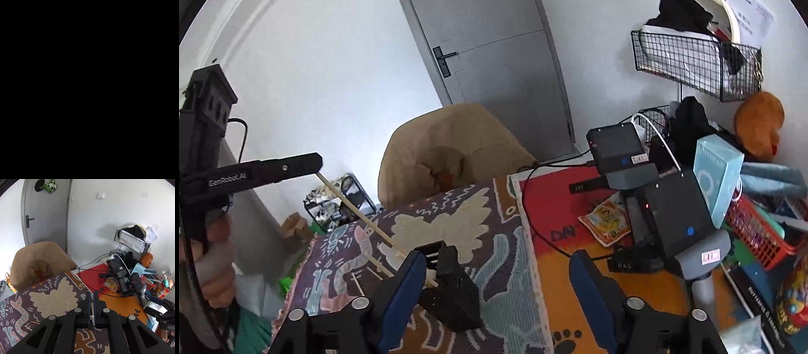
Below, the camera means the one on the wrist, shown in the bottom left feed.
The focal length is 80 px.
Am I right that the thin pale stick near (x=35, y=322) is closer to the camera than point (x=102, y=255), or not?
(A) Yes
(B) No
A
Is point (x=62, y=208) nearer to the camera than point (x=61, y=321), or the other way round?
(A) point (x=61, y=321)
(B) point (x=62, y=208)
A
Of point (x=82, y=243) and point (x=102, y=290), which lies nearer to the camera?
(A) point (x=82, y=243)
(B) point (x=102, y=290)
B
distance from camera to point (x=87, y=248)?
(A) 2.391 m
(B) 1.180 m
B
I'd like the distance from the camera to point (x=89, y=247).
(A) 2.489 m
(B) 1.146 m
B
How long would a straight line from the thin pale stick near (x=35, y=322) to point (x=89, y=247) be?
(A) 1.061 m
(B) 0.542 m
A
